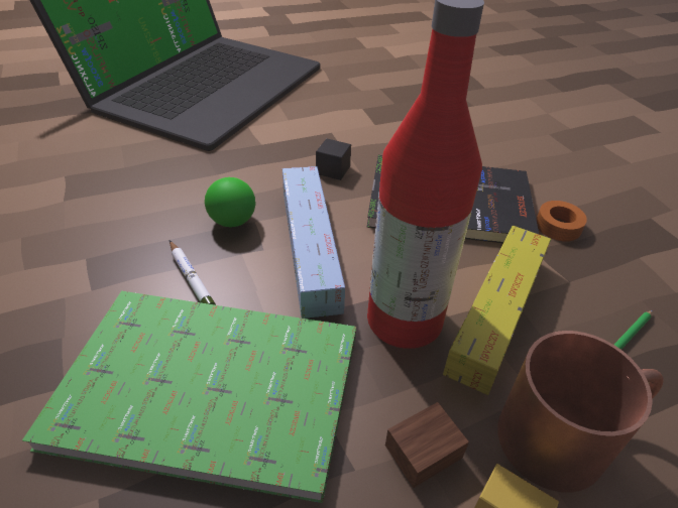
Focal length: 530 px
What's the distance to the block at (426,443) from the camera position? I need it in centimetres. Number only.
Answer:
40.2
Depth of the box at (312,245) from the viewer? I need it in centimetres. Number only.
Answer:
54.5
Could you estimate how far the spot at pixel (114,368) is from the camera? I need it in centimetres. Number only.
Answer:
45.7
